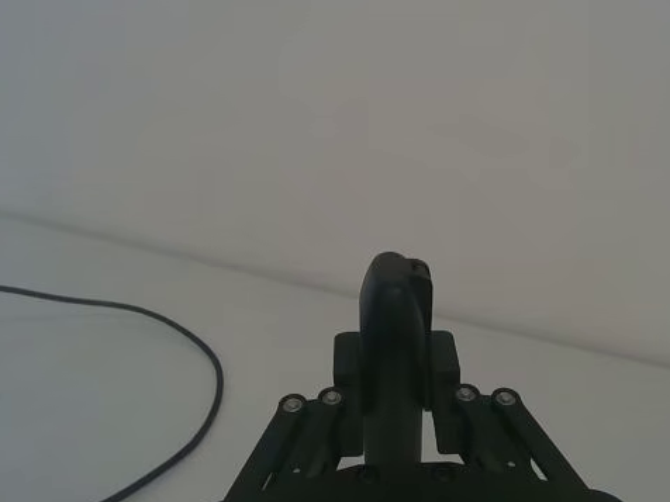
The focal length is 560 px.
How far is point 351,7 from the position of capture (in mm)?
426

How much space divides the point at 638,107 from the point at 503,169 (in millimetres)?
107

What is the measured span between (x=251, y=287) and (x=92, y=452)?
0.20 meters

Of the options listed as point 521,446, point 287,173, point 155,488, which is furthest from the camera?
point 287,173

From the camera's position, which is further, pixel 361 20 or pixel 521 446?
pixel 361 20

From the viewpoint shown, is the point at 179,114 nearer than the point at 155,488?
No

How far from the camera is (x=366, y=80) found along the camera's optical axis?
44.7 cm

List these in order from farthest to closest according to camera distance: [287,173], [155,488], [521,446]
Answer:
[287,173] > [155,488] > [521,446]

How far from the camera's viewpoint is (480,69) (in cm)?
41.4

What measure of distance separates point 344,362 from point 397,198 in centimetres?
34.0

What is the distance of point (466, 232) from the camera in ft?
1.57

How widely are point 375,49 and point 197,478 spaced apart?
33.0cm

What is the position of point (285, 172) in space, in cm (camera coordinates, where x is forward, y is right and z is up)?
(50.8, -4.5, 7.2)

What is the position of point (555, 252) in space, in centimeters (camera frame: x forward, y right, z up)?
(45.7, 18.5, -0.1)

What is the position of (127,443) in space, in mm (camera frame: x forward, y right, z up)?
(351, -128, -119)

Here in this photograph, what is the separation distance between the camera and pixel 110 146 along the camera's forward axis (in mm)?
564

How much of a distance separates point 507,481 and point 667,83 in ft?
1.22

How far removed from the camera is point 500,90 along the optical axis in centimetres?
41.6

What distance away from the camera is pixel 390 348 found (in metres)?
0.15

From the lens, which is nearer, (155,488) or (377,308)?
(377,308)

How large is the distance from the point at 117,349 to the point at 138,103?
0.24 m

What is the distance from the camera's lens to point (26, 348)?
43.4 centimetres

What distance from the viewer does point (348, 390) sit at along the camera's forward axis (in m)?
0.15
